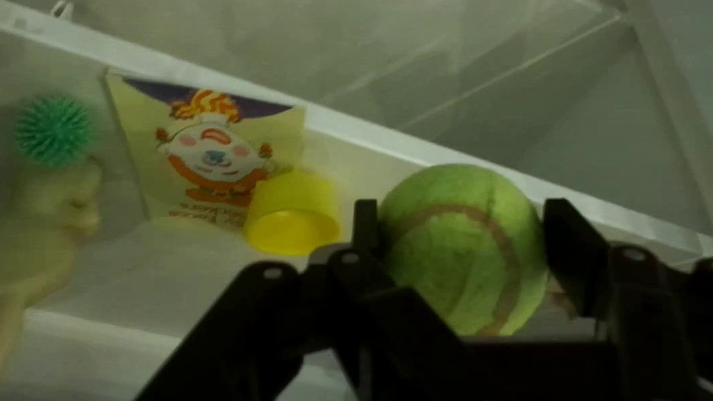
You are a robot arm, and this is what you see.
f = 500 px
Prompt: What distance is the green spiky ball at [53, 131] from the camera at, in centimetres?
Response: ~25.9 centimetres

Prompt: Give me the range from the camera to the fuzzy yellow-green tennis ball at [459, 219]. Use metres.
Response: ~0.147 metres

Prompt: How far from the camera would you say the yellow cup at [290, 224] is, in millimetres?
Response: ~290 millimetres

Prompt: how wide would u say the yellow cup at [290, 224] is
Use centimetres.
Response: ~5.2 centimetres

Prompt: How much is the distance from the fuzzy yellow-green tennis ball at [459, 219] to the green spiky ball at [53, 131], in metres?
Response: ~0.225 metres

